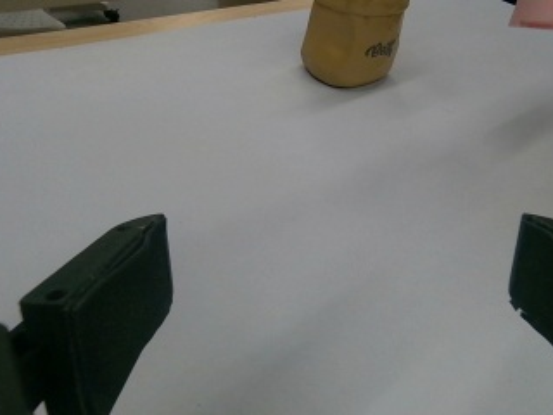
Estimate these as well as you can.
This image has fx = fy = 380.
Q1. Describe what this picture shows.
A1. Two dark gripper fingers reach over a pale tabletop with a tan container near the far edge and part of a pink object at the upper right.

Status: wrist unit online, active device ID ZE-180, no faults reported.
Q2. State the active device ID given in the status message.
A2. ZE-180

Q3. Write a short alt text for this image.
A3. Open robot gripper above a mostly empty pale table.

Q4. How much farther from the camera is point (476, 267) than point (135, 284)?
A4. 11.3 centimeters

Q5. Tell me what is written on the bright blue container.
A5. The container is tan, with dark cursive-style lettering that's hard to read.

